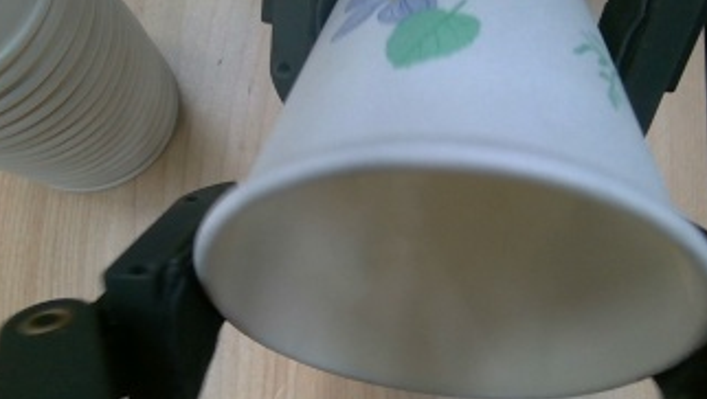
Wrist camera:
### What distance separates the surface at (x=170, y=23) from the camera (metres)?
0.205 meters

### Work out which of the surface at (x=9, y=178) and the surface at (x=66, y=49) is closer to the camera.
the surface at (x=66, y=49)

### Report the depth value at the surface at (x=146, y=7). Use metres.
0.205 meters

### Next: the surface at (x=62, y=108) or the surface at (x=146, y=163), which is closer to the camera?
the surface at (x=62, y=108)

